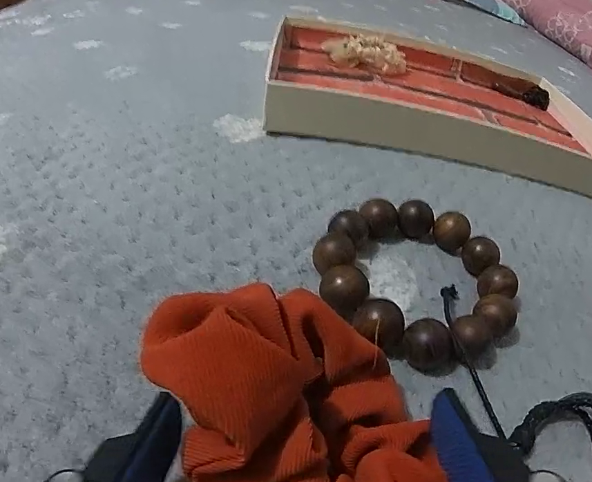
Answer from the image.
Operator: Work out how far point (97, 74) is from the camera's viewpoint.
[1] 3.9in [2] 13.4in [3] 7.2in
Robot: [2]
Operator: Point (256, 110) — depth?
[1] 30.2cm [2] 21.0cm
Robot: [1]
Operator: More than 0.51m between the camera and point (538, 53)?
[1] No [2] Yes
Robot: [2]
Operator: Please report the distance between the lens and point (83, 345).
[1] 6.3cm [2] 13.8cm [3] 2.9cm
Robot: [2]
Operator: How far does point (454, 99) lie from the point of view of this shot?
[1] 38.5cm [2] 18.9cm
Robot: [1]
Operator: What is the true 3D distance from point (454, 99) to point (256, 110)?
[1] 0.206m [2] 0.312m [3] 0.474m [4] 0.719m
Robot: [1]
